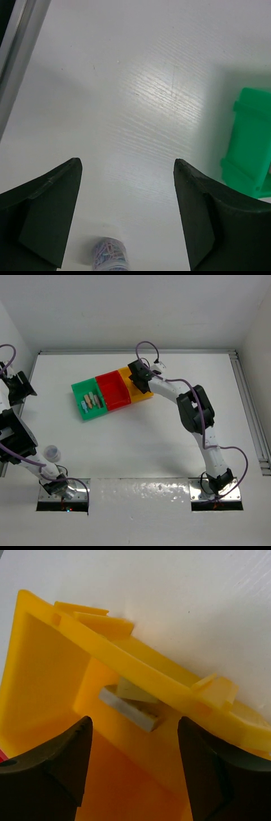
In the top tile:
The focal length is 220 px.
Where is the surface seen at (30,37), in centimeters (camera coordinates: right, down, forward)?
(-11.0, -10.3, 23.0)

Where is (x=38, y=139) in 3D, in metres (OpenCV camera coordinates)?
(-0.117, 0.005, 0.265)

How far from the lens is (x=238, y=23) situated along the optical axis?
10.71 inches

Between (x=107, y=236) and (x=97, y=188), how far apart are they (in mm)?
90

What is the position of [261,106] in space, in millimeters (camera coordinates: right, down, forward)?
(148, -33, 257)

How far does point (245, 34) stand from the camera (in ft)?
0.914

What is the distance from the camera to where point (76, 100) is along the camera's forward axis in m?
0.260

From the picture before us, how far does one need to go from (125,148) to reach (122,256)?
6.35 inches

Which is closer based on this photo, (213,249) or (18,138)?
(213,249)

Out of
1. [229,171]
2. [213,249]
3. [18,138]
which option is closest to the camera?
[213,249]

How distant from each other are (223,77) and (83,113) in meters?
0.188

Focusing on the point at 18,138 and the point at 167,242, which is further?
the point at 167,242

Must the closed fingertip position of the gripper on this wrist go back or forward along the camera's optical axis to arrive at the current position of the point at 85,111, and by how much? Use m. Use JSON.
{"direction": "forward", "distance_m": 0.117}

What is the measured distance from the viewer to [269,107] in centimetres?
24.4

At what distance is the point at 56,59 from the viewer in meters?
0.241

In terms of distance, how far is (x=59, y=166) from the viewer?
0.128m

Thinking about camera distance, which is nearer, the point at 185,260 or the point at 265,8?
the point at 265,8

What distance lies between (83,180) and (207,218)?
0.239m

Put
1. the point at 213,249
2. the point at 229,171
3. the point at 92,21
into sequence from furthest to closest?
the point at 229,171
the point at 92,21
the point at 213,249

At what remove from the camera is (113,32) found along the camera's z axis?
0.802ft

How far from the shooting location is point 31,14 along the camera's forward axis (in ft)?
0.741

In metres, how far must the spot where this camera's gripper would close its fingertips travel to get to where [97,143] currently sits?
0.141

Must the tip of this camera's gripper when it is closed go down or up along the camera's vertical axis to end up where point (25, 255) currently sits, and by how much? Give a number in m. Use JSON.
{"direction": "down", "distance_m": 0.024}

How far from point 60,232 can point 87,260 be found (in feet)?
0.922

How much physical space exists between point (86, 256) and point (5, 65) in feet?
0.963

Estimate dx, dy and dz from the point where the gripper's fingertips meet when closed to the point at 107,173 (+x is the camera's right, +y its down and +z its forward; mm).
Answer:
(-32, 34, 151)

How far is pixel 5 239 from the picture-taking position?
0.065m
